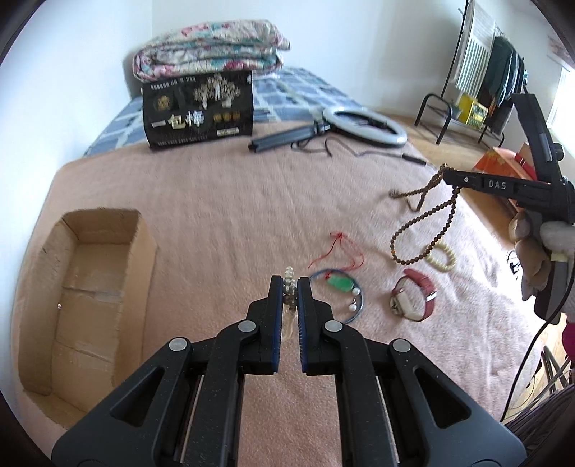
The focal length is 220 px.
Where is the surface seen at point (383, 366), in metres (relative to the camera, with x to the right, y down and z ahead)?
(0.034, 0.050, 0.062)

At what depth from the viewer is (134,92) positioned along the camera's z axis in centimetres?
73.7

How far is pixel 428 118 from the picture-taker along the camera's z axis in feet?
5.737

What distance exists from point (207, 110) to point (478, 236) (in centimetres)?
62.1

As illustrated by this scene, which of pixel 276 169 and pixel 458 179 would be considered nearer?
pixel 458 179

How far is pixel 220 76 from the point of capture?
0.361m

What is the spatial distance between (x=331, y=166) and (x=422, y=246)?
8.74 inches

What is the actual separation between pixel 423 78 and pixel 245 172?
2.180 meters

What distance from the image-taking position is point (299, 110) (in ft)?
2.083

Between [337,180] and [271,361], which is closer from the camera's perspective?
[271,361]

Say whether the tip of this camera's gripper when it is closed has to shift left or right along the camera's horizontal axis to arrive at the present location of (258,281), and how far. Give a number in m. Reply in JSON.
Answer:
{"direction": "left", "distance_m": 0.033}

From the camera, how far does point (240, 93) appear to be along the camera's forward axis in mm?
398

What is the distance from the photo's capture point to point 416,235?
0.313 m

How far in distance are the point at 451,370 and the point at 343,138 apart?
20.28 inches

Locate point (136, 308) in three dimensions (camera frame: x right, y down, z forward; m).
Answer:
(-0.153, 0.082, 0.173)

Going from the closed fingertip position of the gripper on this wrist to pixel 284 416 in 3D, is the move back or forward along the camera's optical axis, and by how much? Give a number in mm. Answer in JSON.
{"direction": "forward", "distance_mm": 20}

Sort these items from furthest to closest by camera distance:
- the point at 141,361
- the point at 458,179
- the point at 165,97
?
the point at 165,97 → the point at 458,179 → the point at 141,361

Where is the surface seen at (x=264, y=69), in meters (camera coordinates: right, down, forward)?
(-0.116, -0.763, 0.882)

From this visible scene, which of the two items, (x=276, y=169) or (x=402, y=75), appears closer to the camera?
(x=276, y=169)

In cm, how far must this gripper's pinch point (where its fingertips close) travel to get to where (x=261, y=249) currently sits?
14.6

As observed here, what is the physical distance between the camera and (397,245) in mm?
296

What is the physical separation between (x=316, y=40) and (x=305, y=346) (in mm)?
1748

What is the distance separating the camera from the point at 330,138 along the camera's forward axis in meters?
0.488

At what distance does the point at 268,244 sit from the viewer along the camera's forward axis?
0.279 meters

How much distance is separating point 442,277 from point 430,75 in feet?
7.348

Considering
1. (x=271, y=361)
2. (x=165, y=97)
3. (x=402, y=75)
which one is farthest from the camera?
(x=402, y=75)

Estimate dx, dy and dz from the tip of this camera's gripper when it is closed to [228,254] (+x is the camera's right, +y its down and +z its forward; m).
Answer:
(-0.073, 0.000, 0.132)
